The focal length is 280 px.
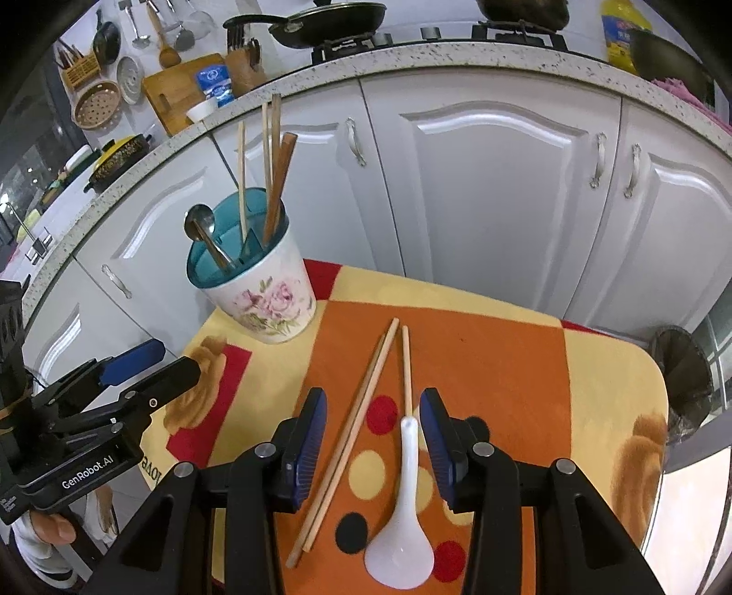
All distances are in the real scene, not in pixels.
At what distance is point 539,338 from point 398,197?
43.3cm

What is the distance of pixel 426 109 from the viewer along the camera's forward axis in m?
0.36

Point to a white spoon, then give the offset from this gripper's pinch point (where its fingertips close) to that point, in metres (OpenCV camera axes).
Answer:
(402, 516), offset (0.024, 0.107, 0.045)

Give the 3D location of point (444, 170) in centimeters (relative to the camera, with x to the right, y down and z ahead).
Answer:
(14.1, -28.7, 45.7)

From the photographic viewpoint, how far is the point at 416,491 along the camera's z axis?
0.618 feet

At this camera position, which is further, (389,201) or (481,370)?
(389,201)

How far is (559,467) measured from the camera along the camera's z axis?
0.205 feet

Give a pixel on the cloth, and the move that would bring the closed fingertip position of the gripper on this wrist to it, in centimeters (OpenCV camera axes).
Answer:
(503, 366), offset (12.2, 0.1, 10.5)

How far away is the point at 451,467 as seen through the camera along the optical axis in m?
0.07

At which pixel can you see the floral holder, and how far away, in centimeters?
[266,293], 24.8 centimeters

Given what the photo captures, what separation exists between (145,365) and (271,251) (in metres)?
0.14

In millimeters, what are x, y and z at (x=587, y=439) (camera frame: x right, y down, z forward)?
(186, 97, 171)

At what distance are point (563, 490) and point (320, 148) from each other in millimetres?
638

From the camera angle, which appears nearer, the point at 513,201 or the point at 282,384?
the point at 282,384

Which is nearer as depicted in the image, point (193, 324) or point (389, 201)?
point (389, 201)

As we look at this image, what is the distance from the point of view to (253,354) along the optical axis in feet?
1.03

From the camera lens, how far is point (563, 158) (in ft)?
1.06

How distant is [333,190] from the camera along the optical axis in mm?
598

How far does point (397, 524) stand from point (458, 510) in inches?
5.58

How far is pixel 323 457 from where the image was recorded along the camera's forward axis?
0.738 feet
